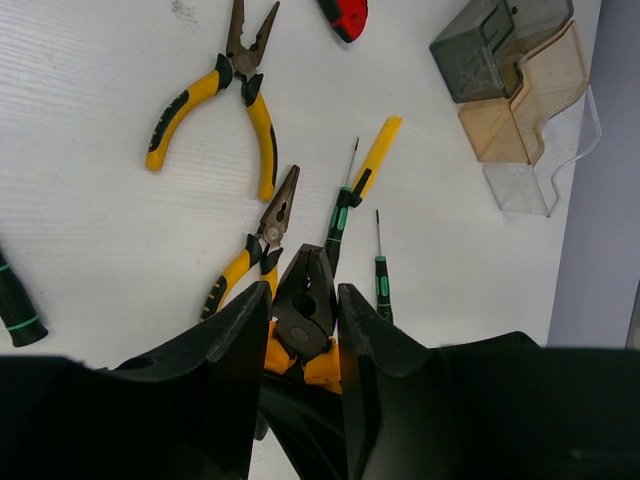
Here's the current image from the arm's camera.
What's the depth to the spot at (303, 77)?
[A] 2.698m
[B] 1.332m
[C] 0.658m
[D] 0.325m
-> D
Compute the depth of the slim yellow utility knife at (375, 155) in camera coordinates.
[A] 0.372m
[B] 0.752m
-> A
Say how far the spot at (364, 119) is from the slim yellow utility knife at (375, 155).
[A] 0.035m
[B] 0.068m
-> A
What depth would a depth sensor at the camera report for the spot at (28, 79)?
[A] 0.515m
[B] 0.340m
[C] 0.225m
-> C
